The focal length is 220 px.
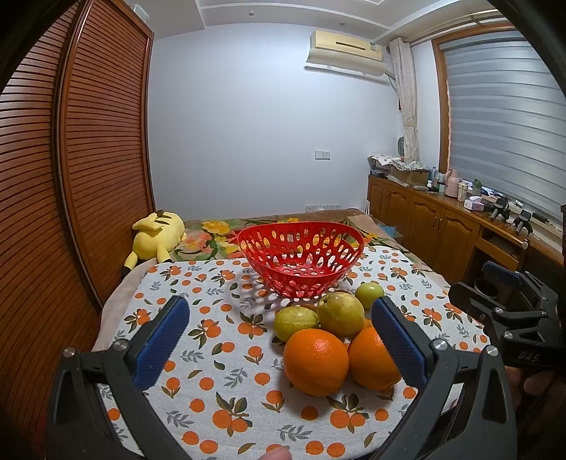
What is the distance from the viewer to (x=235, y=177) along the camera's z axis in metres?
2.156

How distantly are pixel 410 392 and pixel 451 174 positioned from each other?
6.151 ft

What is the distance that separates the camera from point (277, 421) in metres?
0.186

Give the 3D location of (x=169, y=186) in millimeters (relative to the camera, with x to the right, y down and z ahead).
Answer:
(-1188, -525, 2067)

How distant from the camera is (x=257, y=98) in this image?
1855 millimetres

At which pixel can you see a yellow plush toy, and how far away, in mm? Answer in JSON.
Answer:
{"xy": [157, 239], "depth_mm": 921}

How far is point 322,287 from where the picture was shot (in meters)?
0.362

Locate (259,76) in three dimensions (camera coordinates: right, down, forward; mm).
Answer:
(-224, -1597, 1751)

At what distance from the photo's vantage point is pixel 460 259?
113.7cm

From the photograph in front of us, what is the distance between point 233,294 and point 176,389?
0.228 m

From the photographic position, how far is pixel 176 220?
115.8 centimetres

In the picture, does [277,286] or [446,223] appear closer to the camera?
[277,286]

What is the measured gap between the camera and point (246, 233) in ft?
1.464

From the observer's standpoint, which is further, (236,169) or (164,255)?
(236,169)

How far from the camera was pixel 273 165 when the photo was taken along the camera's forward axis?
7.131ft

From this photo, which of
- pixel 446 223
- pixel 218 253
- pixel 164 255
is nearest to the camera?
pixel 164 255

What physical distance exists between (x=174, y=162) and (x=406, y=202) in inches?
90.62

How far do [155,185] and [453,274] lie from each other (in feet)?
9.407
